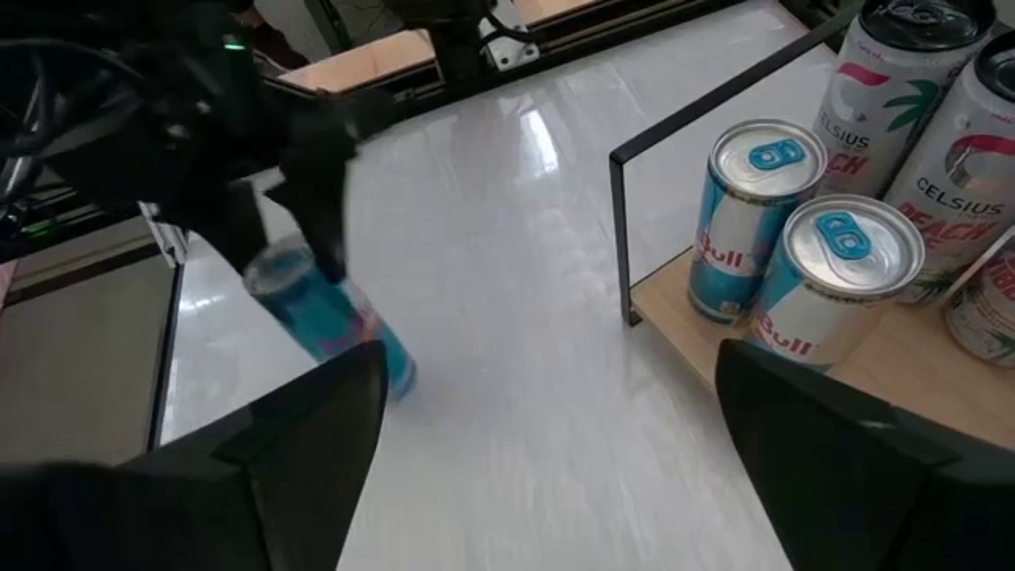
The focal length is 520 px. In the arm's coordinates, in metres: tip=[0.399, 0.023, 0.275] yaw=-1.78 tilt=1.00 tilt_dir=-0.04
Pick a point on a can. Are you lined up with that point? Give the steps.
Can: pixel (325, 325)
Where the gripper would land, going straight down: (626, 555)
Error right in the picture ≈ -0.160 m
Error up in the picture ≈ 0.114 m
Picture right, in the arm's axes = (cos(yaw), sin(yaw)) = (cos(-1.78), sin(-1.78)) = (-0.208, -0.978)
Picture up, in the arm's axes = (-sin(yaw), cos(yaw)) = (0.978, -0.208)
Move = error right × picture right + error up × picture up = -0.160 × (-0.208, -0.978) + 0.114 × (0.978, -0.208) = (0.145, 0.133) m
Goal = tip + move = (0.399, 0.023) + (0.145, 0.133) = (0.544, 0.156) m
Distance to move = √(0.145² + 0.133²) = 0.197 m
Lined up (within 0.02 m)? 0.197 ≥ 0.02, so no
